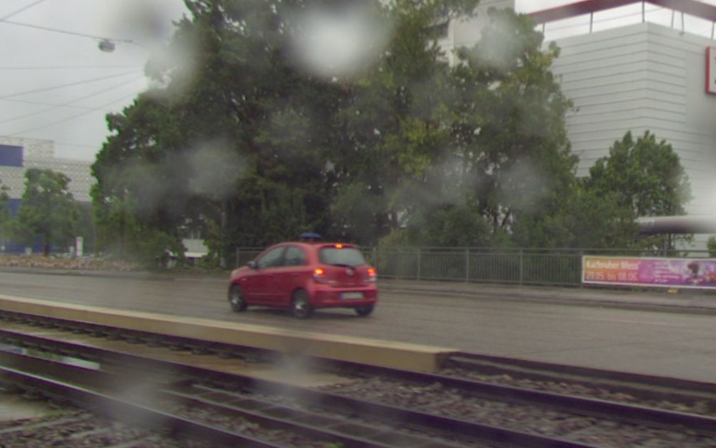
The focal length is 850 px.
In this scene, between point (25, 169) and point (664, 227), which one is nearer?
point (664, 227)

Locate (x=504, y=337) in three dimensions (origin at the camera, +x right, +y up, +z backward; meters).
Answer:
(2.26, -1.70, -12.88)

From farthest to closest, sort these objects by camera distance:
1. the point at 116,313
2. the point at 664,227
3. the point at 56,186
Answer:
the point at 56,186, the point at 664,227, the point at 116,313

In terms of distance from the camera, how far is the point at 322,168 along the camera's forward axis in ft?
144

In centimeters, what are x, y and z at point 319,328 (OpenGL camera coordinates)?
(-61, -170, -1449)

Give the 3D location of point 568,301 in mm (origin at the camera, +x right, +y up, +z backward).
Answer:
(5365, -1921, -21149)

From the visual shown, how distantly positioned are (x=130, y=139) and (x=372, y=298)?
3162 cm

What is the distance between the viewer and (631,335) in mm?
13588

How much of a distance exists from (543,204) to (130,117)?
22186 millimetres

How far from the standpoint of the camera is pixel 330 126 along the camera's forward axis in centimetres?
4122

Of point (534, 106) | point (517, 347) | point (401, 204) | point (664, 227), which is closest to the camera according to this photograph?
point (517, 347)

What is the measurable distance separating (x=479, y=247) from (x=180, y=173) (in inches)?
721

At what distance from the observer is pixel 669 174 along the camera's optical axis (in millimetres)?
47569

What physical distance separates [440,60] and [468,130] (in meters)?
4.50

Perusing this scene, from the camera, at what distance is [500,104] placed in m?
34.8

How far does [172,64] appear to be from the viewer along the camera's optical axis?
4536 centimetres

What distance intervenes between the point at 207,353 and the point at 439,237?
781 inches

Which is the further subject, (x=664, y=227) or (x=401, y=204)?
(x=664, y=227)

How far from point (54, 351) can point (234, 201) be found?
3481 centimetres

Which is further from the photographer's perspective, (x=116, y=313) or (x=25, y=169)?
(x=25, y=169)

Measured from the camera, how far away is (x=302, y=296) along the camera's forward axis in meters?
16.6

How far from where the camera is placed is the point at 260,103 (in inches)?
1556

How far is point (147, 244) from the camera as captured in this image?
8285 centimetres
